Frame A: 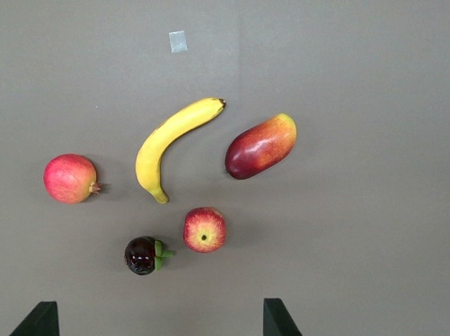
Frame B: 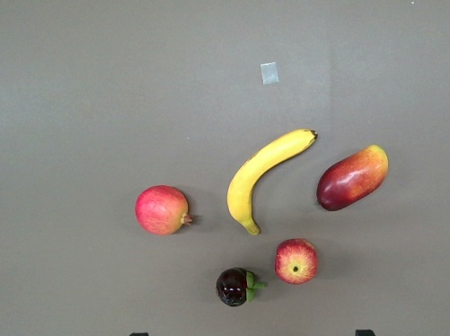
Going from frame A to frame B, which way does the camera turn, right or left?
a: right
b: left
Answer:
b
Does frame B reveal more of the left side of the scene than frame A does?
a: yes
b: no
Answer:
a
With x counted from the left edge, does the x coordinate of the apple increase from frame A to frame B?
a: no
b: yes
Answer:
b
